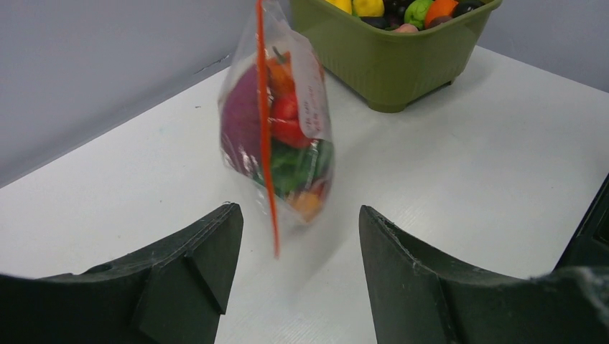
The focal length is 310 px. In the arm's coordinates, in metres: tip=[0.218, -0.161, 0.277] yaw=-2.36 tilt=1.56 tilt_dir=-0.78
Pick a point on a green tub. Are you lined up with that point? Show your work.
Green tub: pixel (388, 68)
Spot straight below the gripper: (316, 335)
Gap right in the image ≈ 0.120 m
Gap up in the image ≈ 0.372 m
Image right, in the arm's axes = (cos(yaw), sin(yaw)) = (cos(-2.36), sin(-2.36)) = (-0.710, -0.704)
Image up, in the arm's axes = (-sin(yaw), cos(yaw)) = (0.704, -0.710)
Move = gap right × image right + gap up × image up = 0.120 × (-0.710, -0.704) + 0.372 × (0.704, -0.710) = (0.177, -0.349) m
Target = tip + move = (0.218, -0.161) + (0.177, -0.349) = (0.395, -0.510) m
Distance to move = √(0.177² + (-0.349)²) = 0.391 m
Lined up (within 0.02 m)? 0.391 ≥ 0.02, so no
